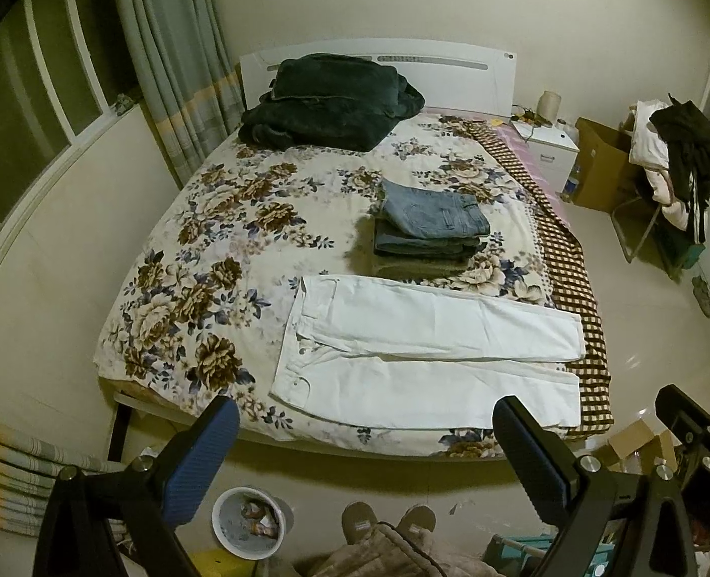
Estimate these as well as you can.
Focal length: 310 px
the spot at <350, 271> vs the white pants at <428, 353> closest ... the white pants at <428, 353>
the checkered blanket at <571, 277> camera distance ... 0.83 m
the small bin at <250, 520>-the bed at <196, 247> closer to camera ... the small bin
